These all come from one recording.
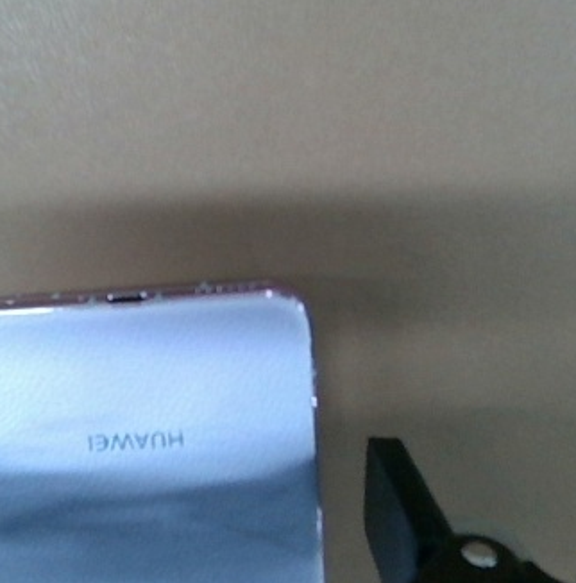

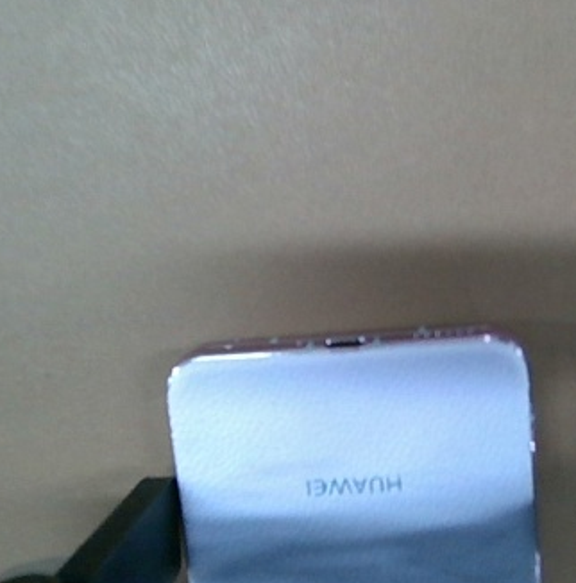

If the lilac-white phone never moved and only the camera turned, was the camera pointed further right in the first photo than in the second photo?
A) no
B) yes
B
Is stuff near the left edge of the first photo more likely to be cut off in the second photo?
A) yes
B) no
B
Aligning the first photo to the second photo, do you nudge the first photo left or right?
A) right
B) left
A
